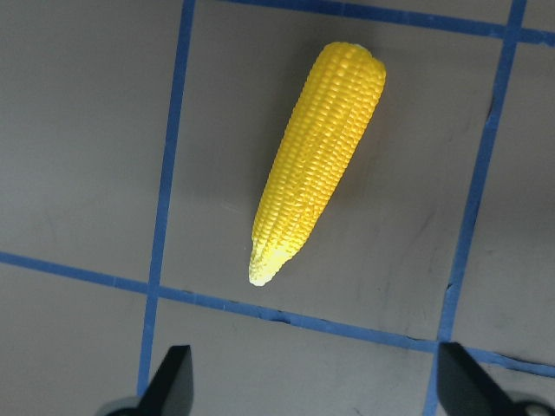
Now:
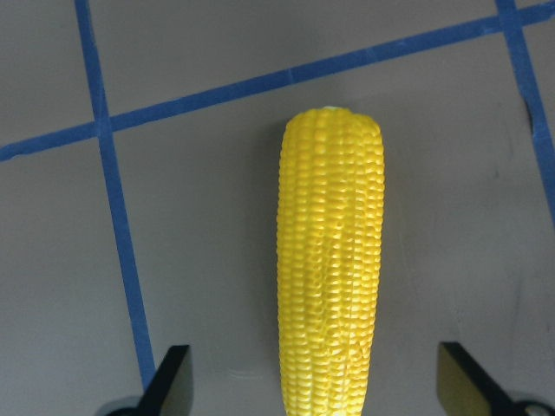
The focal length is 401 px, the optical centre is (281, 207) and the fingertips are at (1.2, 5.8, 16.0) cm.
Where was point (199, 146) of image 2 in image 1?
[257, 35]
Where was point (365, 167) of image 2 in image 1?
[364, 97]
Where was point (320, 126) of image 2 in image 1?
[347, 56]
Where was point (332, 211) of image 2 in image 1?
[331, 117]
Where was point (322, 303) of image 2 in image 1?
[301, 172]
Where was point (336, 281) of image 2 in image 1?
[316, 162]
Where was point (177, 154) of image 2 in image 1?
[239, 35]
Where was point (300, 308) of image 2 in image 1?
[286, 171]
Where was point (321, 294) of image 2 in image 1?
[303, 166]
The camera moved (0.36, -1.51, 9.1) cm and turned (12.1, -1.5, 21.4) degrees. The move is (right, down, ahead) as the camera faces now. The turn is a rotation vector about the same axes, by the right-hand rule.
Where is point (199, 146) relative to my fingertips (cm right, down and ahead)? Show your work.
In image 1: (257, 35)
Lens distortion: small
Corrected for the turn = (257, 35) rotated by (-12.1, 1.5, -21.4) degrees = (226, 144)
Parallax in x = 226 - 199 = 27 px
Pixels from centre = 226 - 281 = -55 px
Depth = (focal length × move right - pixels from centre × move ahead) / parallax = (401 × 0.36 - (-55) × 9.1) / 27 = (144.36 - (-500.5)) / 27 = 644.86 / 27 = 23.9 cm
Right of the camera = (x - centre x) × depth / focal length = (199 - 281) × 23.9 / 401 = -4.9 cm
Down from the camera = (y - centre y) × depth / focal length = (146 - 207) × 23.9 / 401 = -3.6 cm
Offset = (right, down, depth) - fingertips = (-4.9, -3.6, 23.9) - (1.2, 5.8, 16.0) = (-6.1, -9.4, 7.9) cm
If I closed now, would that point be between the fingertips? no
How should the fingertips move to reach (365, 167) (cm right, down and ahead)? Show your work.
In image 1: (364, 97)
Lens distortion: small
Corrected for the turn = (364, 97) rotated by (-12.1, 1.5, -21.4) degrees = (342, 159)
Parallax in x = 342 - 365 = -23 px
Pixels from centre = 342 - 281 = 61 px
Depth = (focal length × move right - pixels from centre × move ahead) / parallax = (401 × 0.36 - 61 × 9.1) / (-23) = (144.36 - 555.1) / (-23) = -410.74 / (-23) = 17.9 cm
Right of the camera = (x - centre x) × depth / focal length = (365 - 281) × 17.9 / 401 = 3.7 cm
Down from the camera = (y - centre y) × depth / focal length = (167 - 207) × 17.9 / 401 = -1.8 cm
Offset = (right, down, depth) - fingertips = (3.7, -1.8, 17.9) - (1.2, 5.8, 16.0) = (2.5, -7.6, 1.9) cm
If I closed now, would that point be between the fingertips? no
